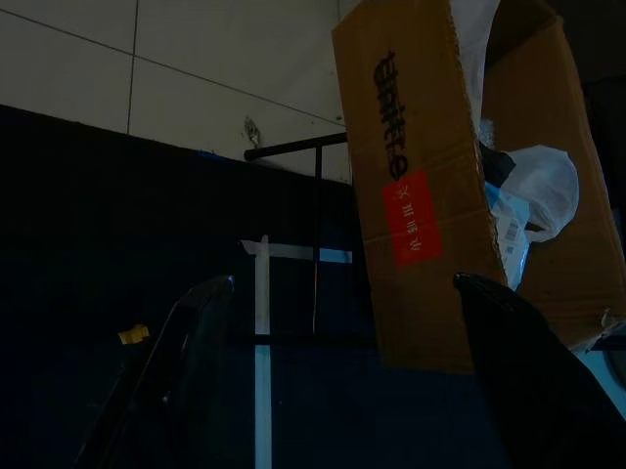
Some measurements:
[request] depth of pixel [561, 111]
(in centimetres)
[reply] 59.4 centimetres.
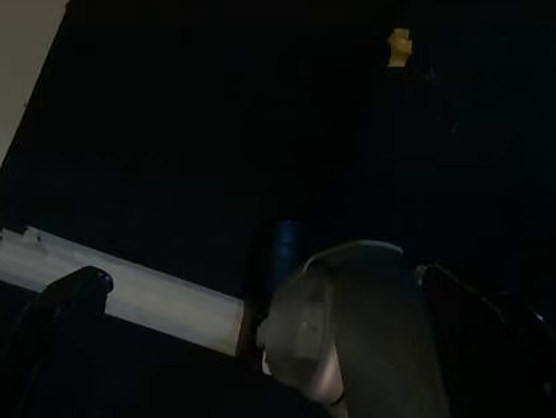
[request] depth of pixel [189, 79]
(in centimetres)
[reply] 64.6 centimetres.
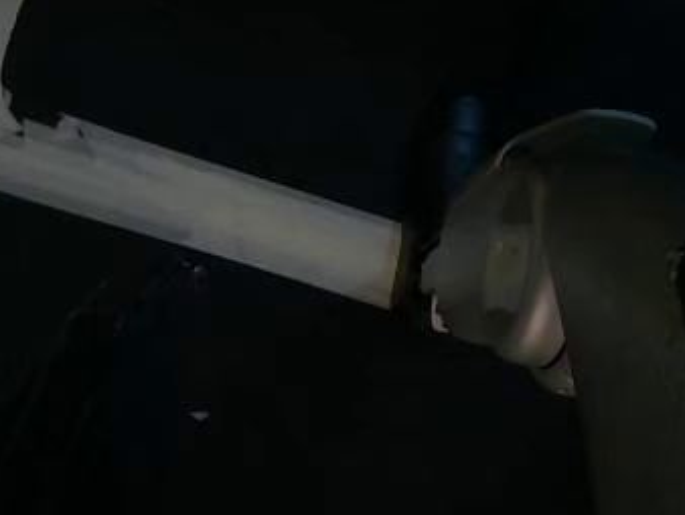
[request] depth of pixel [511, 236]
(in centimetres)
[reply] 30.8 centimetres.
